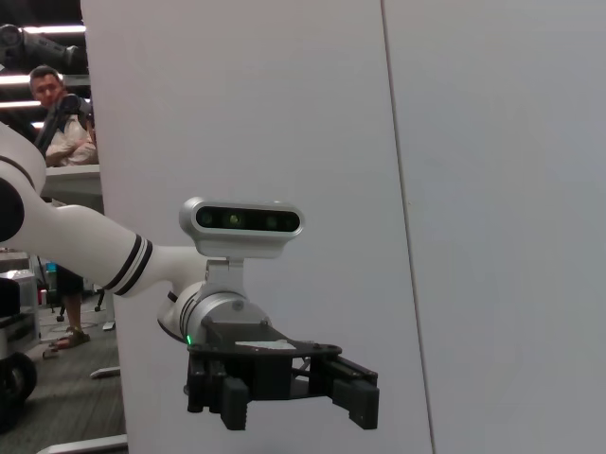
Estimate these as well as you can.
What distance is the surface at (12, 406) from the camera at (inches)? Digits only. 106.6
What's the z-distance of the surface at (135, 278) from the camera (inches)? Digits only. 23.7
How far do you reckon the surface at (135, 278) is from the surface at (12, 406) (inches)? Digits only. 100.3
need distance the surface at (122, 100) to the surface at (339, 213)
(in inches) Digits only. 13.4
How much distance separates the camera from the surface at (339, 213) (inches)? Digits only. 32.7
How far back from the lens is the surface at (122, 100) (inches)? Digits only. 31.2
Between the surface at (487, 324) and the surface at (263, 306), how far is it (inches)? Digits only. 13.1
